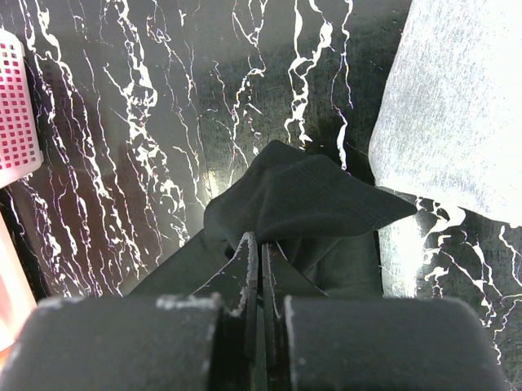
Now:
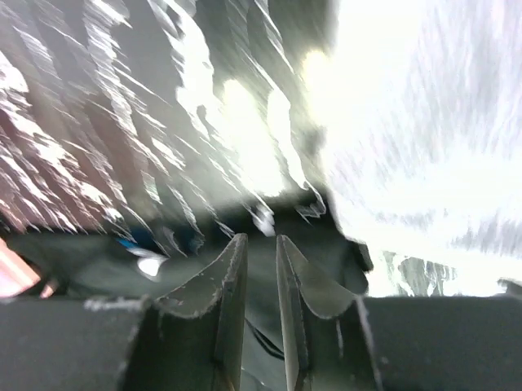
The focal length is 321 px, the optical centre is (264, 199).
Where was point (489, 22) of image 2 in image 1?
[442, 87]
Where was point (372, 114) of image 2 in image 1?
[397, 119]
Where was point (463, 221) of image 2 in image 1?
[434, 170]
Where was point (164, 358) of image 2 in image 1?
on the gripper
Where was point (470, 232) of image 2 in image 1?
[436, 175]
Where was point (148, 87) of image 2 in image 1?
[259, 109]
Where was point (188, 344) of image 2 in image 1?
on the gripper
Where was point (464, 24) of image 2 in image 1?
[434, 87]
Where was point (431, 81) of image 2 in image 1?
[422, 106]
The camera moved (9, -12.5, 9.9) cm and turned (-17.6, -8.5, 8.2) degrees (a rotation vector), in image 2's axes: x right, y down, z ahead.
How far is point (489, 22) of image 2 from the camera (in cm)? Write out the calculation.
Same point in image 1: (442, 87)
Lens distortion: small
With the camera's turn undone = (442, 87) rotated by (17.6, 8.5, -8.2) degrees = (525, -103)
Disparity in y = -103 - 22 = -125 px
Pixels from centre = -103 - 199 = -302 px
Depth = (focal length · move down - pixels from centre · move ahead) / disparity = (321 · (-12.5) - (-302) · 9.9) / (-125) = (-4012.5 - (-2989.8)) / (-125) = -1022.7 / (-125) = 8.2 cm
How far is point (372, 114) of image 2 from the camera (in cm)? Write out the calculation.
Same point in image 1: (397, 119)
Lens distortion: small
With the camera's turn undone = (397, 119) rotated by (17.6, 8.5, -8.2) degrees = (460, -39)
Disparity in y = -39 - 114 = -153 px
Pixels from centre = -39 - 199 = -238 px
Depth = (focal length · move down - pixels from centre · move ahead) / disparity = (321 · (-12.5) - (-238) · 9.9) / (-153) = (-4012.5 - (-2356.2)) / (-153) = -1656.3 / (-153) = 10.8 cm
